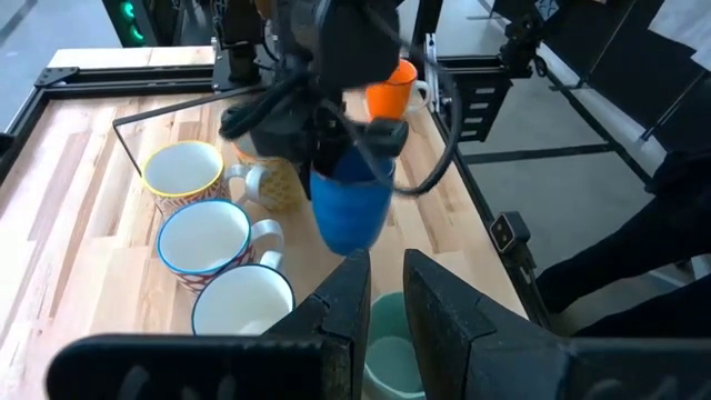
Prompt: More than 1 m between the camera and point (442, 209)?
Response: no

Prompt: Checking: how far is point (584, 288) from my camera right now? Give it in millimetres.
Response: 1115 mm

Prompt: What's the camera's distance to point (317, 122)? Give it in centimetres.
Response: 29.3 cm

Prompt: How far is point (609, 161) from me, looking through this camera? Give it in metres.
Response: 2.046 m

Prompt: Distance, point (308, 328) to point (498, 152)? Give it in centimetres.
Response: 214.5 cm

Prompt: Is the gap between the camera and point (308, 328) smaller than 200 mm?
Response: yes

